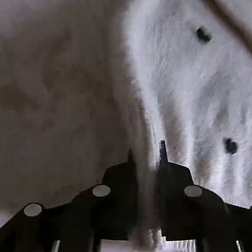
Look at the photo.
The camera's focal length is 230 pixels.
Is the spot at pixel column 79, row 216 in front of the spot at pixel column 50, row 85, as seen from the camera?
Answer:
Yes
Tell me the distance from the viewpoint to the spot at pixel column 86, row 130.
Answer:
15.6 centimetres
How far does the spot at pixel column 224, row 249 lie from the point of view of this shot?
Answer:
5.4 centimetres
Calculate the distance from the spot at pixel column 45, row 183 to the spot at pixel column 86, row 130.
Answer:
4.7 centimetres
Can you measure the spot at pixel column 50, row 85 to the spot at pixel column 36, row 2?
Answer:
7.2 centimetres
